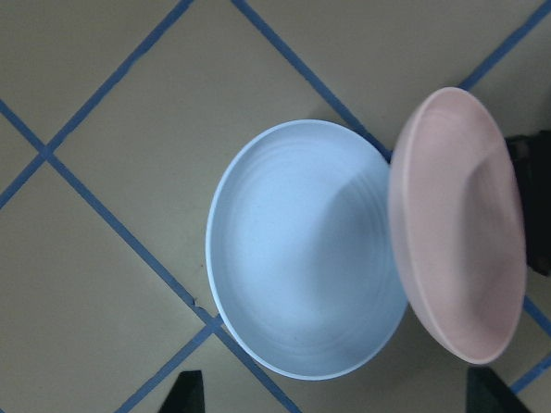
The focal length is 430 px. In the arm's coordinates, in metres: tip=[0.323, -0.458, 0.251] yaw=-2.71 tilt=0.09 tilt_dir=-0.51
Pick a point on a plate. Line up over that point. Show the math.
Plate: at (307, 291)
Going straight down, the gripper lands at: (327, 278)
Error right in the image ≈ -0.018 m
Error up in the image ≈ -0.010 m
Image right, in the arm's axes = (cos(yaw), sin(yaw)) = (cos(-2.71), sin(-2.71)) = (-0.908, -0.418)
Image up, in the arm's axes = (-sin(yaw), cos(yaw)) = (0.418, -0.908)
Move = error right · image right + error up · image up = -0.018 · (-0.908, -0.418) + (-0.010) · (0.418, -0.908) = (0.012, 0.017) m
New position = tip + move = (0.323, -0.458) + (0.012, 0.017) = (0.335, -0.441) m
Distance to move = √(0.012² + 0.017²) = 0.021 m
Lined up to begin with (within 0.02 m)? 0.021 ≥ 0.02, so no
